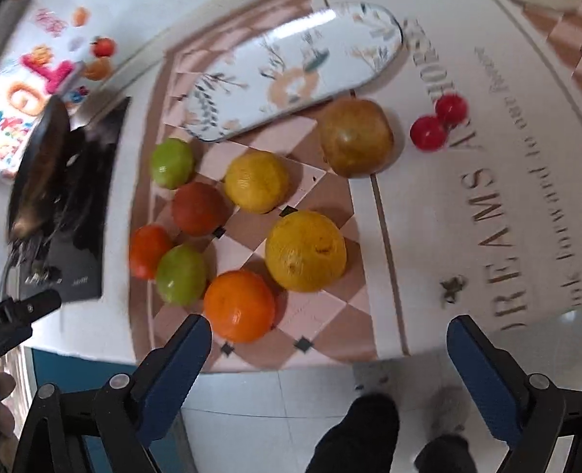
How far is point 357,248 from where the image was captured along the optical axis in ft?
0.791

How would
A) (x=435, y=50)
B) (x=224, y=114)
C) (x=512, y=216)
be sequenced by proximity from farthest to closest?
(x=224, y=114)
(x=435, y=50)
(x=512, y=216)

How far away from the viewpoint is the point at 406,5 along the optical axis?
278 mm

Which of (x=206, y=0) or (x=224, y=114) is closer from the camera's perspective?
(x=224, y=114)

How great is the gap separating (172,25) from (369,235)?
1.787 ft

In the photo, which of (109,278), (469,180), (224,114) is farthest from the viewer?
(109,278)

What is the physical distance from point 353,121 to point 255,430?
1245 mm

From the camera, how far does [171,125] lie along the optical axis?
1.322 feet

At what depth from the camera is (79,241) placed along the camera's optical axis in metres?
0.463

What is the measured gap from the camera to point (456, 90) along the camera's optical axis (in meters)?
0.230

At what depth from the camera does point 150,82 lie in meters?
0.488

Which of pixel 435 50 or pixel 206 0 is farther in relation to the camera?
pixel 206 0

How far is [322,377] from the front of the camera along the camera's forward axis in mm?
984

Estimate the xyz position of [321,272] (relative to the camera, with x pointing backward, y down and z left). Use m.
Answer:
(-0.203, 0.025, -0.020)

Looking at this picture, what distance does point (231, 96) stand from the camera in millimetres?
346

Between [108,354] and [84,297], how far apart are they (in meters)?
0.115

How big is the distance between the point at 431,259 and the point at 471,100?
0.514ft

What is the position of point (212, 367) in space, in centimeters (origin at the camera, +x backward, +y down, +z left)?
(-27.9, 13.2, 8.3)

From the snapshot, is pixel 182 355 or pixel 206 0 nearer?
pixel 182 355

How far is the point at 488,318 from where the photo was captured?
182 mm

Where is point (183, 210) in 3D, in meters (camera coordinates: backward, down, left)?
(-0.278, -0.025, 0.105)

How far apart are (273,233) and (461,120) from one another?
0.183 m

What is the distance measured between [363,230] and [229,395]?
1174 millimetres
